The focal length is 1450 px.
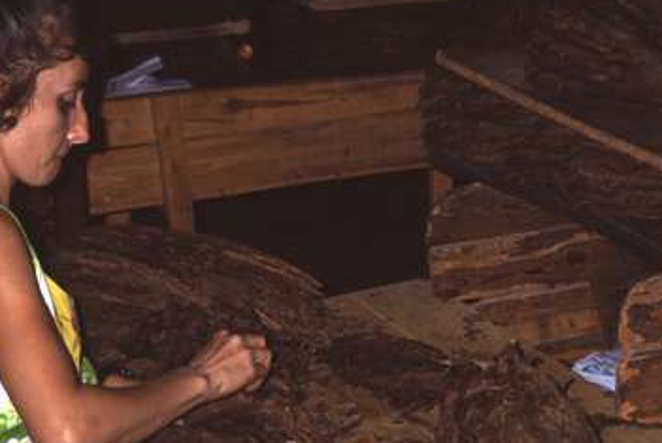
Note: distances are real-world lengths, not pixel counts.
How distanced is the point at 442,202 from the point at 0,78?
1985 mm

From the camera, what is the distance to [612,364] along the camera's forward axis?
4.18m

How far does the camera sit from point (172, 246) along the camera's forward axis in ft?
13.8

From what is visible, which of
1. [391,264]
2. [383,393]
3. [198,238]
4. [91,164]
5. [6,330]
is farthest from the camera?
[391,264]

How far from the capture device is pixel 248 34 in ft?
21.2

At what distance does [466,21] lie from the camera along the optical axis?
6246mm

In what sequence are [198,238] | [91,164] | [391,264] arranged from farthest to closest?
[391,264], [91,164], [198,238]

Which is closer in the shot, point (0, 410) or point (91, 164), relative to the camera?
point (0, 410)

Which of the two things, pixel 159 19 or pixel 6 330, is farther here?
pixel 159 19

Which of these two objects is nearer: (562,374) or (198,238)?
(562,374)

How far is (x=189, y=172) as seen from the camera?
5.77 metres

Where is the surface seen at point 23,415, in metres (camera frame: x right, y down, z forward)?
(-0.54, 0.34, 2.54)

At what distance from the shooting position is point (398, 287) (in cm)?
426

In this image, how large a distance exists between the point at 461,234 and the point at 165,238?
2.96ft

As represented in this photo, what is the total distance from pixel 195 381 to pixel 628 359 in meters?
1.10

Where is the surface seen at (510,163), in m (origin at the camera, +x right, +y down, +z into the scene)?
(0.55, -0.18, 4.45)

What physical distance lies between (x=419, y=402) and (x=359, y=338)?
0.44 metres

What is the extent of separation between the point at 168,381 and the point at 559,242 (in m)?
2.07

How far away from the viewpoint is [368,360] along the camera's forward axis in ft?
11.8

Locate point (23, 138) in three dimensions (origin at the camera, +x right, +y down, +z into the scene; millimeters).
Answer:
(-596, -161, 2794)

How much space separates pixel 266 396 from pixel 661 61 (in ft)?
4.72

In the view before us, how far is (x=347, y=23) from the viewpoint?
20.3ft

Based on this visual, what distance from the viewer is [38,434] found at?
2543 millimetres
